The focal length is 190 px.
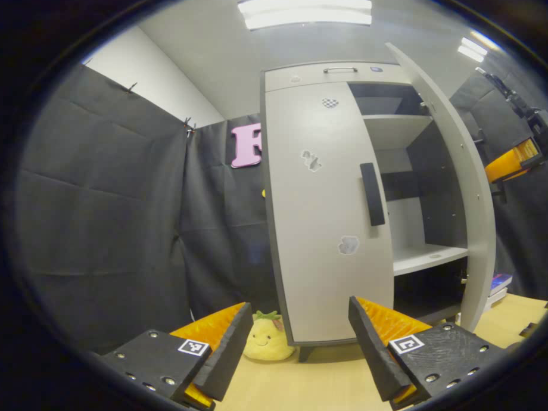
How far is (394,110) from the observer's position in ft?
1.86

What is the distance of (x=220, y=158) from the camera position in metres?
1.15

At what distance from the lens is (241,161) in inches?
44.64

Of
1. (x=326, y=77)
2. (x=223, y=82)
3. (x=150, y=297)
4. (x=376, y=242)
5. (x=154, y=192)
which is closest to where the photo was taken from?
(x=376, y=242)

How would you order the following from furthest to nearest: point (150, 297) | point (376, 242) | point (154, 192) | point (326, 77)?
point (154, 192), point (150, 297), point (326, 77), point (376, 242)

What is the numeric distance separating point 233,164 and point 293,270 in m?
0.91

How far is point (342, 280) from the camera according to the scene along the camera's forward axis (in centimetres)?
36.5

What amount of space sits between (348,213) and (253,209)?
704 millimetres

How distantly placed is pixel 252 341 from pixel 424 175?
0.87m

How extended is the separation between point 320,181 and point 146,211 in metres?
0.88

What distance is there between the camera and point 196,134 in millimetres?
1218

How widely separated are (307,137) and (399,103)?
0.47 m

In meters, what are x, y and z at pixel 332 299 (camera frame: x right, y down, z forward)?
(0.124, 0.239, 0.364)

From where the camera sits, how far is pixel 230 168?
111.7 centimetres

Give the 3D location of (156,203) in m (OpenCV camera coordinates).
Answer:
(-0.647, -0.015, 0.908)

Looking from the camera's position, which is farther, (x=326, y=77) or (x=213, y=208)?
(x=213, y=208)

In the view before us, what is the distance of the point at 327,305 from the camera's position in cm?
36.4

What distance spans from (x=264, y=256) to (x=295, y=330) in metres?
0.62

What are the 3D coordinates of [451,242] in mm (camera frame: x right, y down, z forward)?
(540, 131, 386)

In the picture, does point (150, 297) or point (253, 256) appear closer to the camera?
point (150, 297)

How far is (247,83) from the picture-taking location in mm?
2246

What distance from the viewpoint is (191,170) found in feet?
3.72

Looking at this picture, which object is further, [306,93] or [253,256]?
[253,256]
